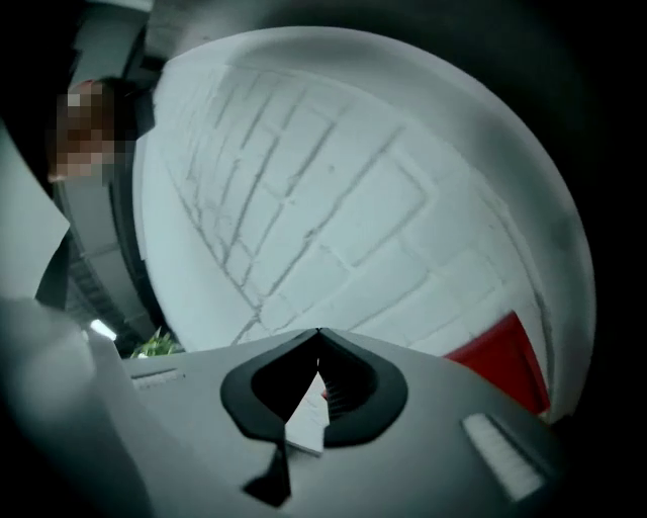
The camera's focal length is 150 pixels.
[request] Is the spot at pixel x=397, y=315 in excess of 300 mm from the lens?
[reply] nope
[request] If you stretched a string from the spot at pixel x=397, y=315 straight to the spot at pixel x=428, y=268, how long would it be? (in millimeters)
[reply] roughly 69 mm
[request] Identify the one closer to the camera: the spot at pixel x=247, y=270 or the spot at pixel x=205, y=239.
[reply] the spot at pixel x=247, y=270
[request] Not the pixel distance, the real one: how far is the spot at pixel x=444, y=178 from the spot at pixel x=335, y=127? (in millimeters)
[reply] roughly 127 mm
